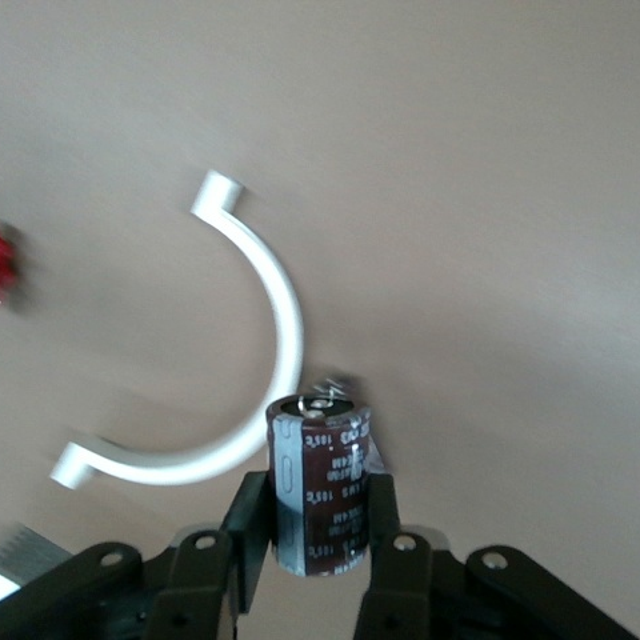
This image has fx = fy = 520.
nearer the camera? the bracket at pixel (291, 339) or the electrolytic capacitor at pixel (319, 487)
the electrolytic capacitor
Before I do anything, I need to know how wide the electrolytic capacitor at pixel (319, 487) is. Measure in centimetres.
2.7 cm
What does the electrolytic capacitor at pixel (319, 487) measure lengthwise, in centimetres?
5.1 cm
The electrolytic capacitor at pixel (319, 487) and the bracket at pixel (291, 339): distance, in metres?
0.150 m
